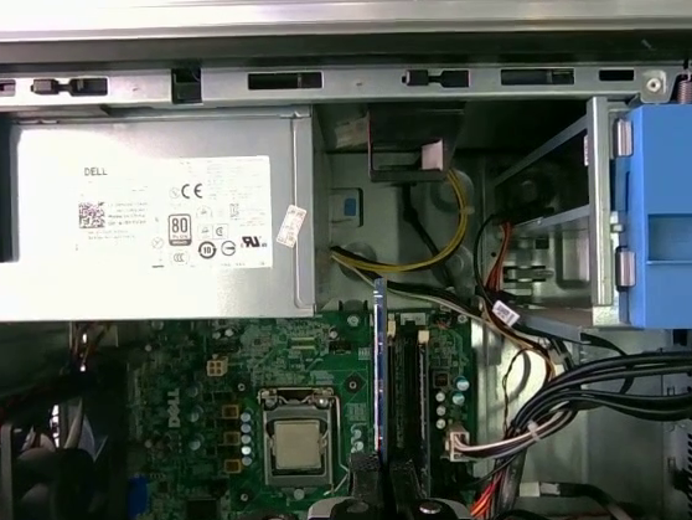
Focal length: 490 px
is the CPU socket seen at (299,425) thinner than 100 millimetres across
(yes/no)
Yes
